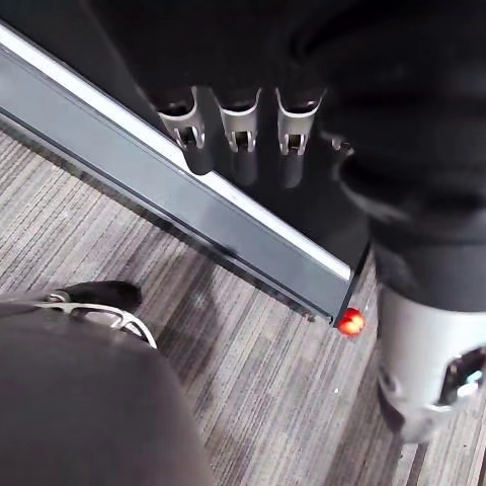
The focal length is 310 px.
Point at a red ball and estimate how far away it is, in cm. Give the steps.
Location: (350, 322)
Opposite edges: (346, 335), (359, 309)
Span in pixels = sqrt((359 - 346)^2 + (335 - 309)^2) = 29 px
Actual span ≈ 5.6 cm
Distance from the camera = focal length * actual span / span in pixels = 310 * 5.6 / 29 = 59.9 cm
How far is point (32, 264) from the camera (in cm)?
48.7
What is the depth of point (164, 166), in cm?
43.6
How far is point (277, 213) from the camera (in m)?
0.486
